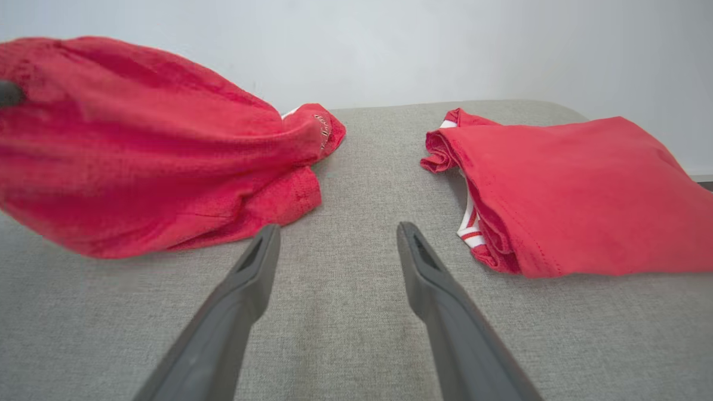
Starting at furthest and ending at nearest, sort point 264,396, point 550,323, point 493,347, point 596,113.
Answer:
point 596,113 > point 550,323 > point 264,396 > point 493,347

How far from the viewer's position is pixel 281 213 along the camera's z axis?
0.695 feet

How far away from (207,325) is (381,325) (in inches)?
4.37

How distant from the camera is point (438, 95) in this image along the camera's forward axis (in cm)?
59.2

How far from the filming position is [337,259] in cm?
18.8

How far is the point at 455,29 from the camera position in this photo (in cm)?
52.9

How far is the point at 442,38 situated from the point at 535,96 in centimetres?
22.9

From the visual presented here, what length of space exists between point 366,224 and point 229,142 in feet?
0.349

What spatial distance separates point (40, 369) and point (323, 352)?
0.161 m

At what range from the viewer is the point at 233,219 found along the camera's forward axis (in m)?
0.203

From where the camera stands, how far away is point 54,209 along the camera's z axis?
0.153m

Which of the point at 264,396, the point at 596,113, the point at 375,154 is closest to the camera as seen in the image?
the point at 264,396

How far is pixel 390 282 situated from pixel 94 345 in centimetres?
17.6

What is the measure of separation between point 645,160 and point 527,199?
11.1 centimetres

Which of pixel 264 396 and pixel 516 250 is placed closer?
pixel 264 396

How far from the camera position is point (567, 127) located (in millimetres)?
265

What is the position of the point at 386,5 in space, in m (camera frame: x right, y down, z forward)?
(0.050, -0.326, 0.506)

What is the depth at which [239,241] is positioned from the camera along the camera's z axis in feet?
0.677

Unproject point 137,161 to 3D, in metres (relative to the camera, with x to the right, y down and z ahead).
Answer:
(-0.126, -0.023, 0.163)

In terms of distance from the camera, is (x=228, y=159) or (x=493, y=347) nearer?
(x=493, y=347)

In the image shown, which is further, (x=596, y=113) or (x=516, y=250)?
(x=596, y=113)

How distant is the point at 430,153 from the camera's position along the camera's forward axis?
0.937 ft

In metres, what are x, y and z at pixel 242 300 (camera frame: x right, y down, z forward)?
(-0.031, 0.027, 0.075)
